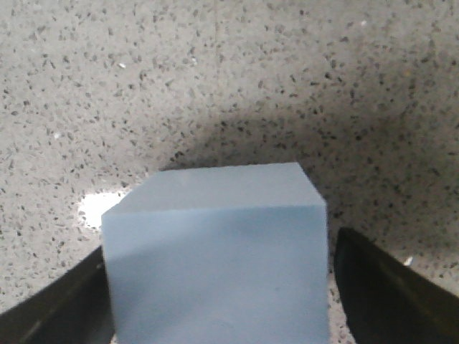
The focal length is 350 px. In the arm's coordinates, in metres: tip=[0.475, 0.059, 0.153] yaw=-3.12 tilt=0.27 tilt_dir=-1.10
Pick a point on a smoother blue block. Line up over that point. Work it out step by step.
Smoother blue block: pixel (216, 254)
Where the gripper would land: (236, 260)
Gap right in the picture ≈ -0.003 m
Gap up in the picture ≈ 0.011 m
Picture right, in the arm's axes = (cos(yaw), sin(yaw)) = (cos(-3.12), sin(-3.12)) = (-1.000, -0.022)
Picture up, in the arm's axes = (-sin(yaw), cos(yaw)) = (0.022, -1.000)
Move = gap right × picture right + gap up × picture up = -0.003 × (-1.000, -0.022) + 0.011 × (0.022, -1.000) = (0.003, -0.011) m
Goal = tip + move = (0.475, 0.059) + (0.003, -0.011) = (0.478, 0.048) m
Length of the move = √(0.003² + (-0.011)²) = 0.011 m
Lined up before the move (within 0.02 m)? 0.011 < 0.02, so yes
